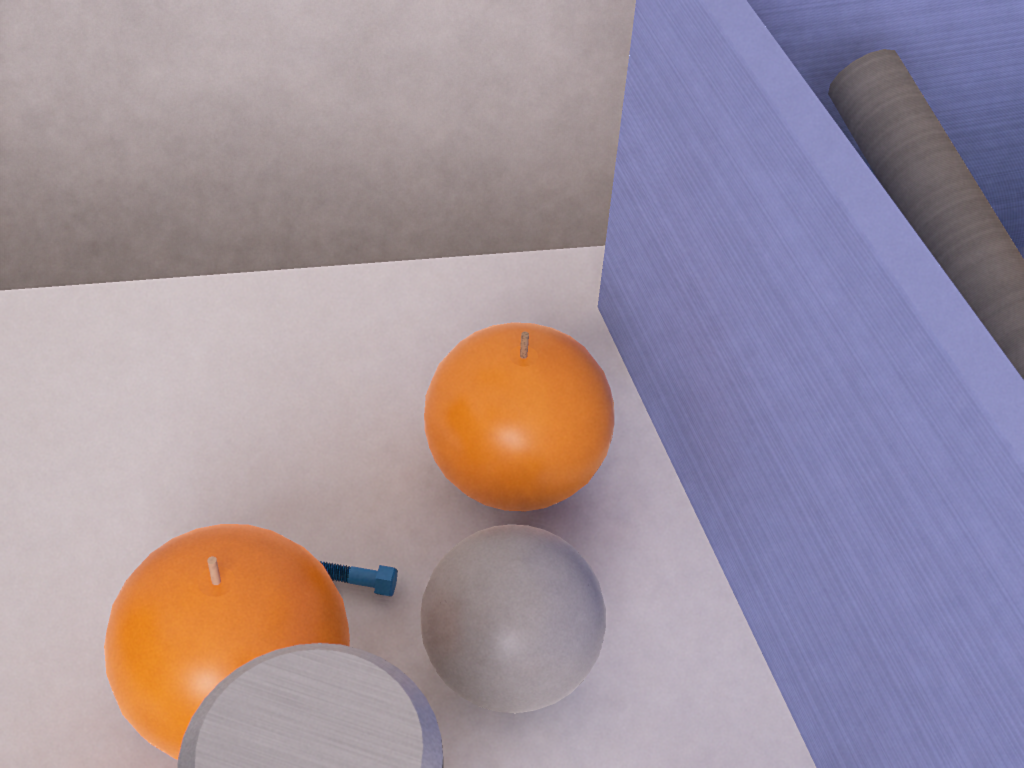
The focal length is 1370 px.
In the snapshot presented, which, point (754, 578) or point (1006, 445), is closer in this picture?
point (1006, 445)

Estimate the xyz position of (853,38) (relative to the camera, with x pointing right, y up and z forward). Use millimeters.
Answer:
(118, 119, 470)

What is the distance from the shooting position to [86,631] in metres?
0.441

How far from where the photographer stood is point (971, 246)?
40.4 centimetres

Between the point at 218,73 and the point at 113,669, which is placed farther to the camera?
the point at 218,73

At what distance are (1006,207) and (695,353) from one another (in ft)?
0.617

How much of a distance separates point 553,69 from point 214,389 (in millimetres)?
354

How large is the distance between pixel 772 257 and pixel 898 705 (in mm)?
125

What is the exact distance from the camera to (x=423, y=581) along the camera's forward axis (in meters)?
0.459

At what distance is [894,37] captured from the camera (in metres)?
0.475

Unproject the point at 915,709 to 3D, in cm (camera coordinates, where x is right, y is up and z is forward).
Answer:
(10.3, -8.3, 34.9)

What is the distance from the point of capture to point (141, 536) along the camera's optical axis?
0.466 meters

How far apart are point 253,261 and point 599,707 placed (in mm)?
499

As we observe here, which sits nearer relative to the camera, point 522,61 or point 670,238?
point 670,238

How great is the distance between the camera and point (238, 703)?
0.278m

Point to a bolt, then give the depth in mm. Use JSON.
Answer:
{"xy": [365, 577], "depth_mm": 451}

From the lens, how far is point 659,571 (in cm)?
46.6

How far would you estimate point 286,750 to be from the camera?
0.890ft
